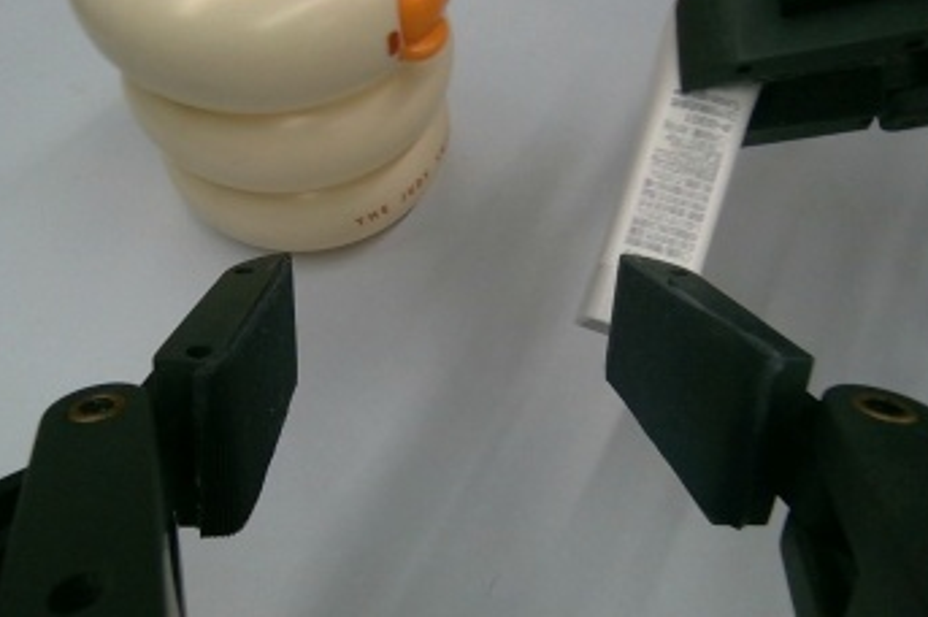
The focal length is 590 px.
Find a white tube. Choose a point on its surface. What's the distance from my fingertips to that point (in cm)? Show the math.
Where the fingertips would meet: pixel (469, 303), depth ≈ 11.2 cm
White tube: pixel (661, 231), depth ≈ 11.7 cm
Ahead = object depth - fingertip depth = 11.7 - 11.2 = 0.5 cm
Right of the fingertips ≈ 3.9 cm
Down from the fingertips ≈ -1.4 cm
Total distance = sqrt(ahead^2 + right^2 + down^2) = sqrt(0.5^2 + 3.9^2 + (-1.4)^2) = 4.2 cm
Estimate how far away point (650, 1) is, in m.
0.271
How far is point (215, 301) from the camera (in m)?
0.088
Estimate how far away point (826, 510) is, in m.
0.068
